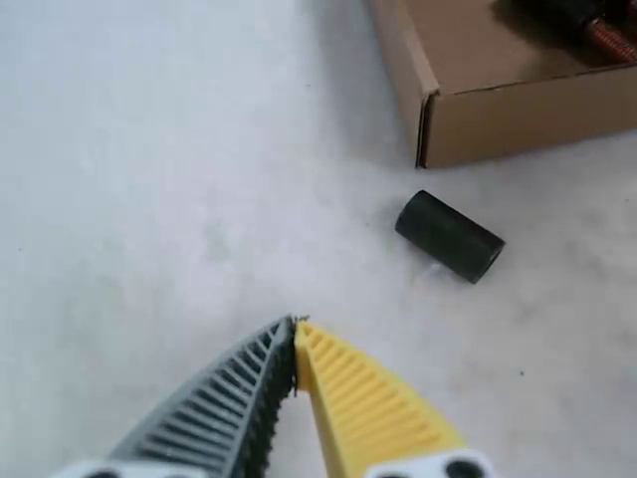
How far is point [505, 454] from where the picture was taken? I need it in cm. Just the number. 14.1
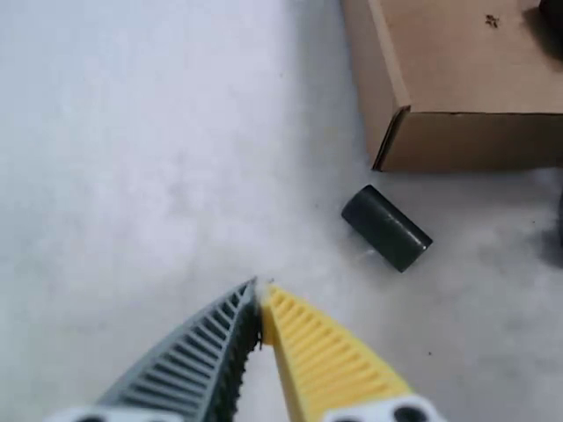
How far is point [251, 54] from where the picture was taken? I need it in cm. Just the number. 22.6
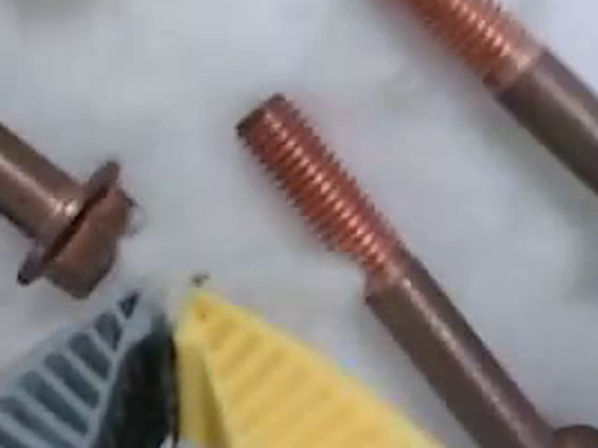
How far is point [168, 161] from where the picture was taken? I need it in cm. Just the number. 15.2
